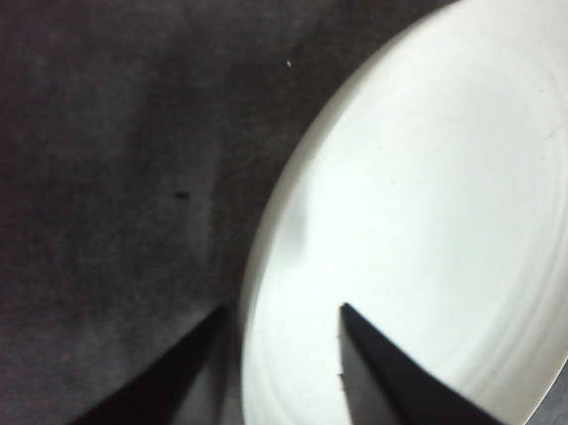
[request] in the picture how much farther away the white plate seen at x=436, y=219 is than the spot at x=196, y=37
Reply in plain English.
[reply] Looks like 6.0 cm.
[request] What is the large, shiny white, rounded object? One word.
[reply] Plate
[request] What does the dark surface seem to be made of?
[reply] Possibly stone or fabric
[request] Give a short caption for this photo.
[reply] A gripper reaches over the edge of a white dish on a dark surface.
